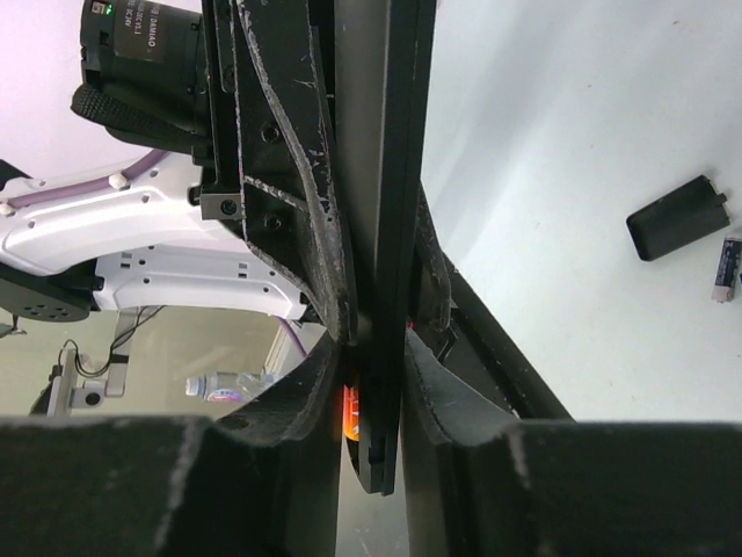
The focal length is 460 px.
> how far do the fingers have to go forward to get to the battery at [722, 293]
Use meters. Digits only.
0.087
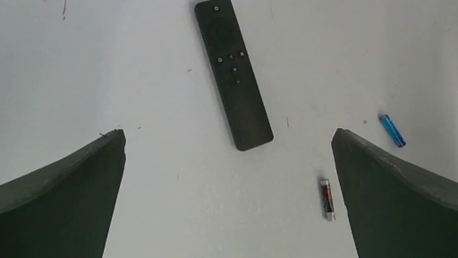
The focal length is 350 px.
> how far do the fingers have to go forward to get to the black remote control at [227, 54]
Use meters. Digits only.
0.157
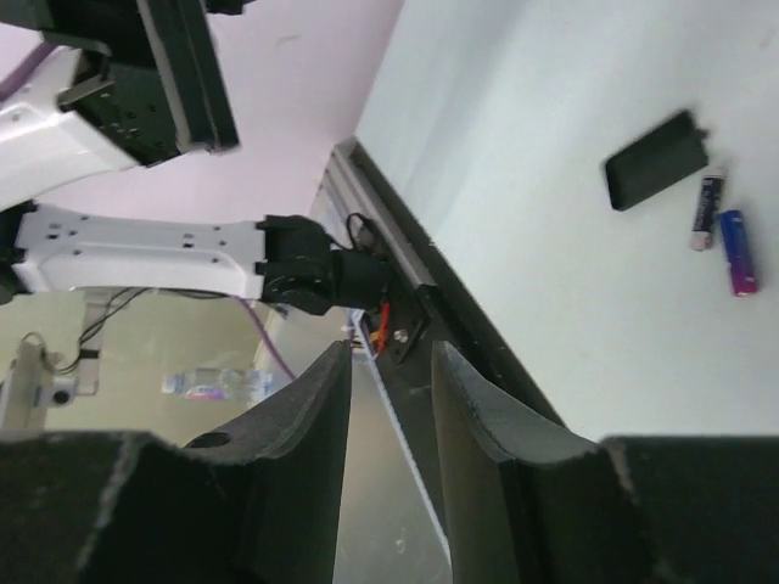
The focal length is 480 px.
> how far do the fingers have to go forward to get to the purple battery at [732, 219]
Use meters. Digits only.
0.095
